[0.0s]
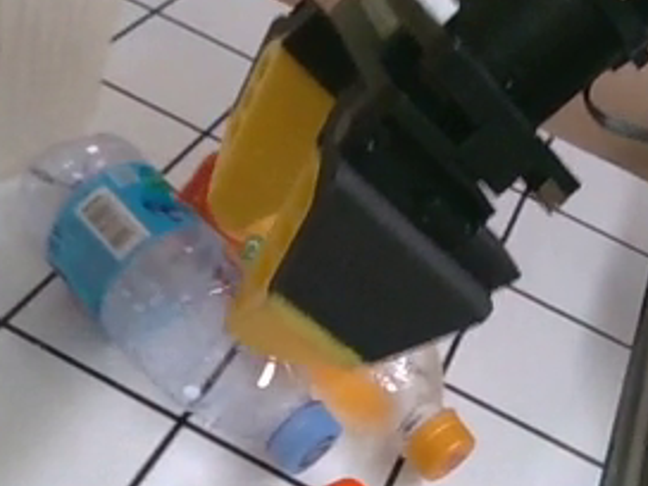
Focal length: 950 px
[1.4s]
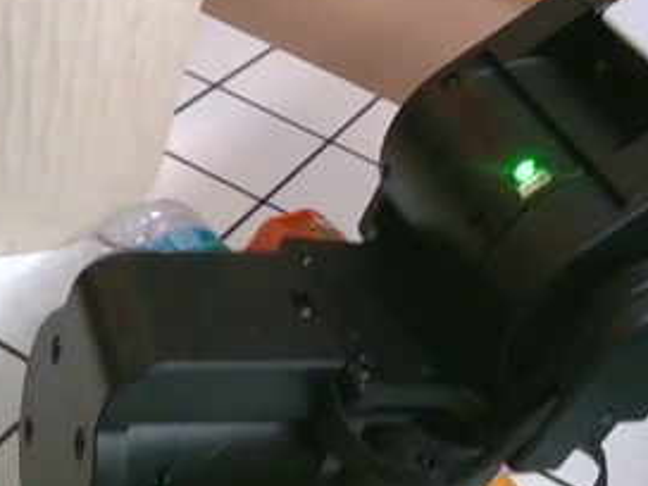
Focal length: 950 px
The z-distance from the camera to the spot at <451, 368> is 21 centimeters.
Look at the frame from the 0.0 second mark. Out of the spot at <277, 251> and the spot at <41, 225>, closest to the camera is the spot at <277, 251>.
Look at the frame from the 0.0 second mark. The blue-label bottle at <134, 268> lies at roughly 43 centimeters from the camera.
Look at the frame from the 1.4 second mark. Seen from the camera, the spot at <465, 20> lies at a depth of 78 centimeters.
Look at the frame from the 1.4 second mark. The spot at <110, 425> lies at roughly 19 centimeters from the camera.
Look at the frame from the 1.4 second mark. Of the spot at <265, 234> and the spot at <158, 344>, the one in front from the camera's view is the spot at <158, 344>.
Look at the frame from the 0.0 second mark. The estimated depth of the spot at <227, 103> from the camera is 64 centimeters.
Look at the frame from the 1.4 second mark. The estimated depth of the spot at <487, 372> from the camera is 20 centimeters.
